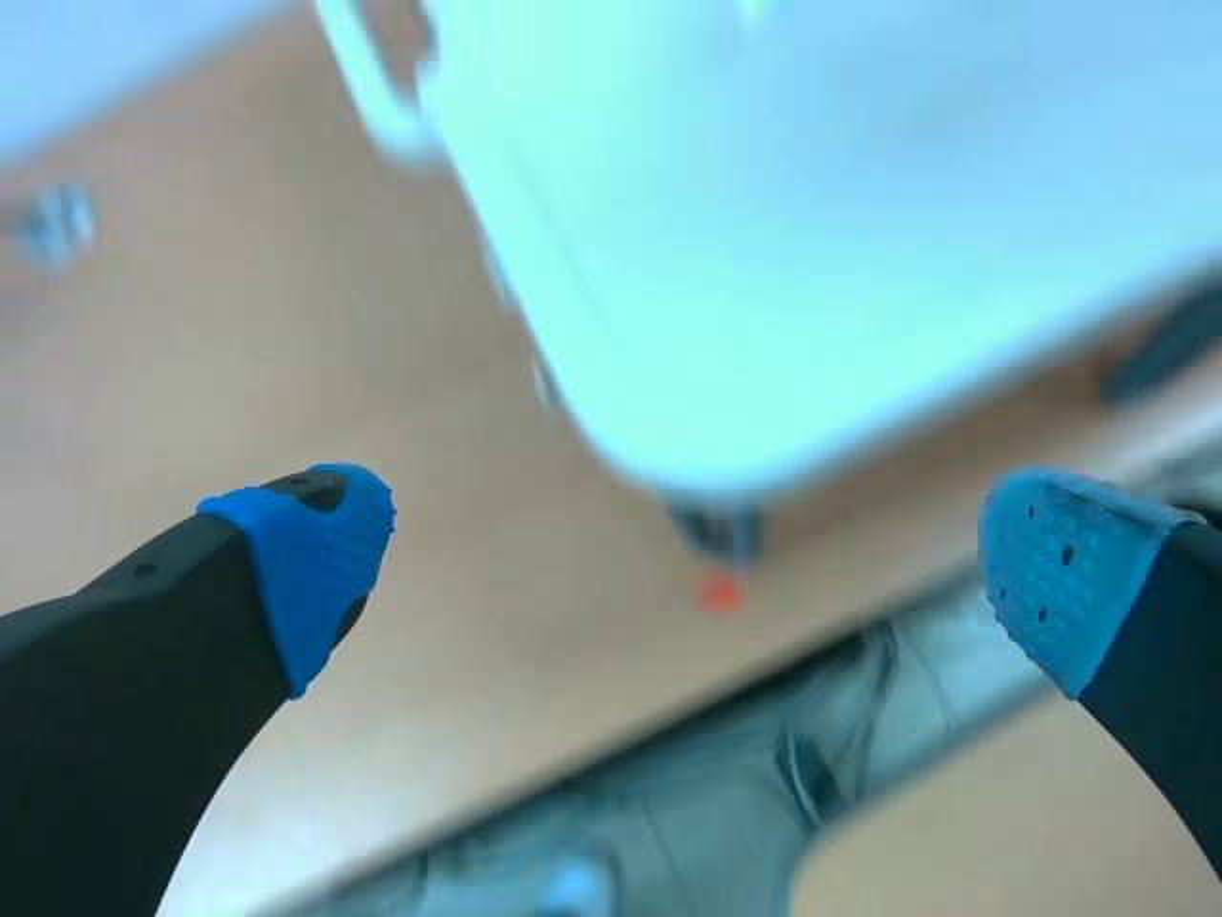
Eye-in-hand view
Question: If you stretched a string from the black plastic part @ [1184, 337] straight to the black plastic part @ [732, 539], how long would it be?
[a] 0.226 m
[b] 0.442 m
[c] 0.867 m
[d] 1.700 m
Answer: [a] 0.226 m

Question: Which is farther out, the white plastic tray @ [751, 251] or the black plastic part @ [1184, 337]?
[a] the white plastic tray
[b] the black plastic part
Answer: [b] the black plastic part

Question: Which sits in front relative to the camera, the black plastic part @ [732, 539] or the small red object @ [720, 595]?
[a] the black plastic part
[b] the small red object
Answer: [a] the black plastic part

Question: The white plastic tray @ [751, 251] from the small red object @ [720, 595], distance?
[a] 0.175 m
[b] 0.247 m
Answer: [b] 0.247 m

